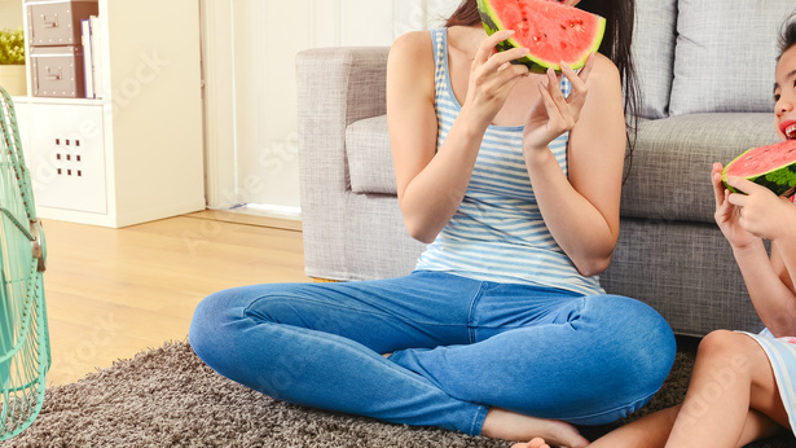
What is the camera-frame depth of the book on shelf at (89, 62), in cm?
344.7
